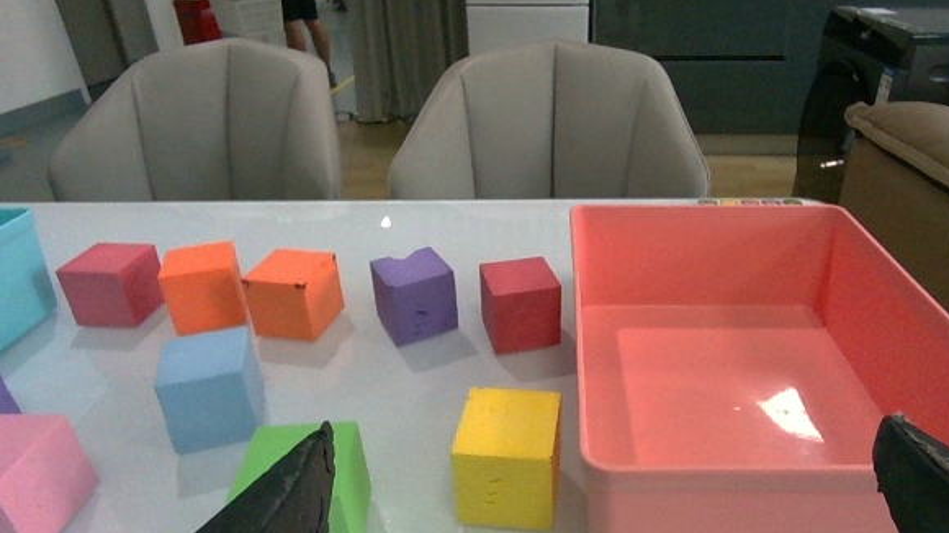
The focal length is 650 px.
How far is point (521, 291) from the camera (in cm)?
54.1
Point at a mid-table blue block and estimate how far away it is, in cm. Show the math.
Pixel: (208, 375)
Endpoints: (197, 334), (222, 443)
Span in the image = √((222 − 197)² + (443 − 334)²) = 112 px
Actual span ≈ 8.2 cm
Depth = focal length × actual span / span in the image = 650 × 8.2 / 112 = 47.6 cm
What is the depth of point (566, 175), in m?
1.065
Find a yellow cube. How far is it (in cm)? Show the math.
Pixel: (508, 440)
Endpoints: (502, 526), (508, 389)
Span in the image = √((508 − 502)² + (526 − 389)²) = 137 px
Actual span ≈ 8.4 cm
Depth = focal length × actual span / span in the image = 650 × 8.4 / 137 = 39.9 cm
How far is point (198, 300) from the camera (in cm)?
58.9
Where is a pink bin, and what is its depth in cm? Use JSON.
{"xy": [755, 337], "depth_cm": 58.1}
